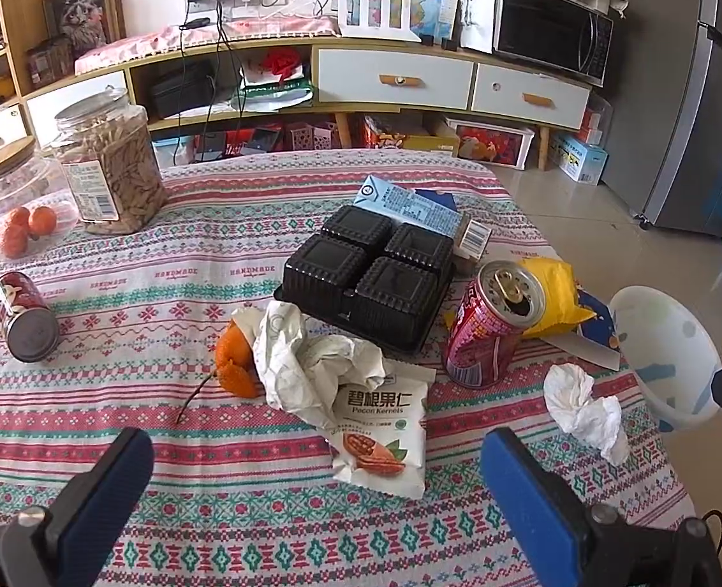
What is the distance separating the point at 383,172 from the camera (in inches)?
19.18

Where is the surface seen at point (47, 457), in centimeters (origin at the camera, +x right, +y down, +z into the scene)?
(-20.9, 10.8, 18.4)

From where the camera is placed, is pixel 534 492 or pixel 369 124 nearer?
pixel 534 492

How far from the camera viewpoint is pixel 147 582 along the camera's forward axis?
0.144 meters

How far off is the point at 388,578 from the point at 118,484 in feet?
0.518

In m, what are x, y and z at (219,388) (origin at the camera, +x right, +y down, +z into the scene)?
(-0.096, 0.064, 0.250)

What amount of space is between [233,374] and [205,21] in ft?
3.711

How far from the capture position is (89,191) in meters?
0.324

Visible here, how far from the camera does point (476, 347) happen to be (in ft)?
0.766

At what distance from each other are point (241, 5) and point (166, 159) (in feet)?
1.871

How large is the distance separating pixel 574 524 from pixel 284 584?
6.49 inches

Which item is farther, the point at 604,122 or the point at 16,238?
the point at 604,122

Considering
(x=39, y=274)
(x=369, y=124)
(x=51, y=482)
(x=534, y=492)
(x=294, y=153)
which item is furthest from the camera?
(x=369, y=124)

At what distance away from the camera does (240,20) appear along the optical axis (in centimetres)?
90.1

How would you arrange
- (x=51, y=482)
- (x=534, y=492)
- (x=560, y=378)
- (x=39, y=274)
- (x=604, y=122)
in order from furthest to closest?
(x=604, y=122) > (x=39, y=274) > (x=560, y=378) > (x=51, y=482) > (x=534, y=492)

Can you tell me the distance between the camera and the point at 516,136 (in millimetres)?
1236

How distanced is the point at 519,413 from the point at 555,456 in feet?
0.135

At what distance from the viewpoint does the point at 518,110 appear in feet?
3.722

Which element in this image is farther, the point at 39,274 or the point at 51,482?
the point at 39,274

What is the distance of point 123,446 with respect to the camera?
3.35 inches

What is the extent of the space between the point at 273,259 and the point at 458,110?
3.366 ft

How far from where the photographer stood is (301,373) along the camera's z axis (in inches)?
8.26

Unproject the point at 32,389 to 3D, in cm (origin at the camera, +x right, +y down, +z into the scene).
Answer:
(-25.3, 7.1, 21.9)
